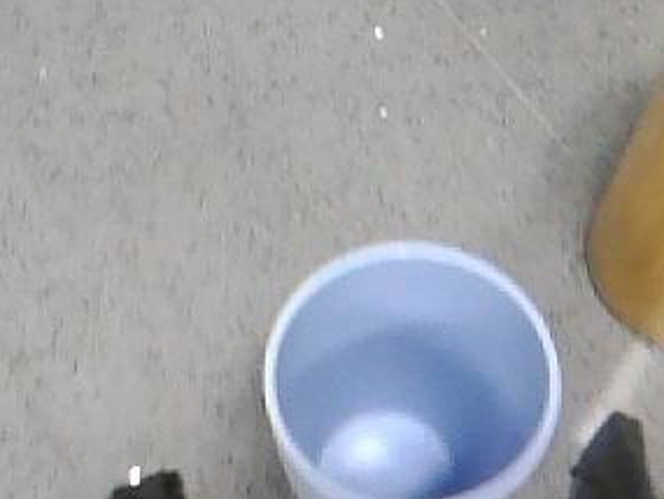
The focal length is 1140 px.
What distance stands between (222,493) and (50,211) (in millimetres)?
129

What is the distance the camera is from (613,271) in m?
0.407

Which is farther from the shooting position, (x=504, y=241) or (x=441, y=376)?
(x=504, y=241)

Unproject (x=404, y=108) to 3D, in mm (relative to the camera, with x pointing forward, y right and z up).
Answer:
(464, 29, 57)

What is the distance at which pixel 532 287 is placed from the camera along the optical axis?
427mm

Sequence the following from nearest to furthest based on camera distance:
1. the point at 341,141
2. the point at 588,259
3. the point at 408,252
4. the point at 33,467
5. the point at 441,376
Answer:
the point at 408,252 → the point at 441,376 → the point at 33,467 → the point at 588,259 → the point at 341,141

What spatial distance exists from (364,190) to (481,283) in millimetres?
141

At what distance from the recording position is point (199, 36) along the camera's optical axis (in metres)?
0.479

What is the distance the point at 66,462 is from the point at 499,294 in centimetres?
17.1

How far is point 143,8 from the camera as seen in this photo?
48.5cm

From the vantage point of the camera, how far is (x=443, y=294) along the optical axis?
32.4 centimetres

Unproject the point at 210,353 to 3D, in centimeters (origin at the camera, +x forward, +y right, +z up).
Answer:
(41.4, -4.3, -3.7)

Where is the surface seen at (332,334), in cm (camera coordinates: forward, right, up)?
(33.1, 0.0, -2.5)

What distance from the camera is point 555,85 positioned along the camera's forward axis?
1.548ft

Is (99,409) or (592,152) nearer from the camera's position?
(99,409)

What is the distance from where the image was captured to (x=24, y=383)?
407mm

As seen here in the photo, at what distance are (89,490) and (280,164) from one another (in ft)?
0.473

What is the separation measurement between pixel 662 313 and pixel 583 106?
0.355ft

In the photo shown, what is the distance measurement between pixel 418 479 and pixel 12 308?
6.23 inches

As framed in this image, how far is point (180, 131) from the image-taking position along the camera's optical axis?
45.7 cm

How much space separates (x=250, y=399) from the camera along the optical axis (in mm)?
405

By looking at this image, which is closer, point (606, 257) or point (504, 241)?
point (606, 257)

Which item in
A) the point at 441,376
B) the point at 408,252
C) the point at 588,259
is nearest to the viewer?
the point at 408,252
